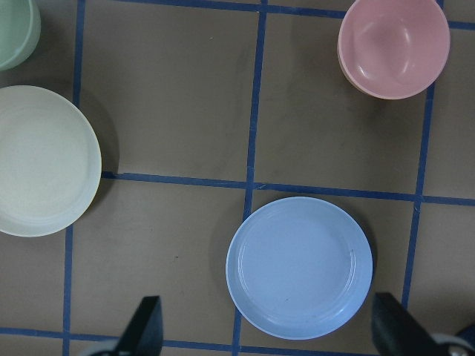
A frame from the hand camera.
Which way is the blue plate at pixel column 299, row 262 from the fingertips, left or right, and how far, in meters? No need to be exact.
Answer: Roughly 0.07 m to the right for the blue plate at pixel column 299, row 262.
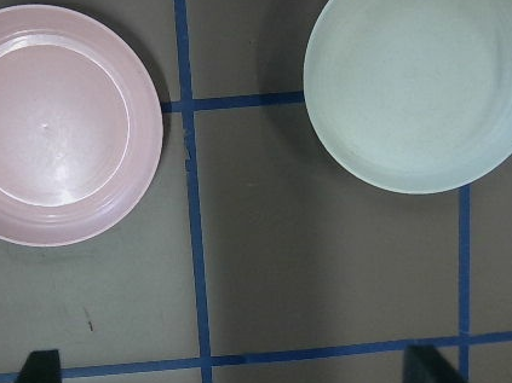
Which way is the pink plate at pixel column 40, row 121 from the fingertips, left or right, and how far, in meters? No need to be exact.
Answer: Roughly 0.14 m to the left for the pink plate at pixel column 40, row 121.
